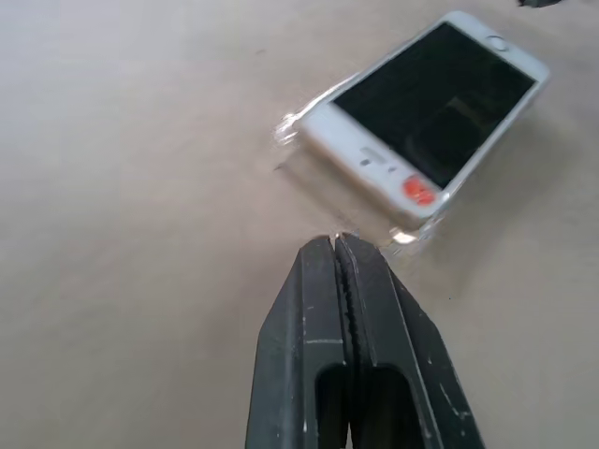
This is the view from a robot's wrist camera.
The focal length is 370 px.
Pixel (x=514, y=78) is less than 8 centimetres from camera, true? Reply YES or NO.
NO
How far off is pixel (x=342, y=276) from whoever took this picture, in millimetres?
77 millimetres
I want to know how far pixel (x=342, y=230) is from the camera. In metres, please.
0.115 metres
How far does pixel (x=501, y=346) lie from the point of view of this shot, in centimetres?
10.2 centimetres
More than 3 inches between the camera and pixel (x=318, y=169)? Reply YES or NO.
YES
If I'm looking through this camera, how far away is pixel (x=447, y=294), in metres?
0.107 metres
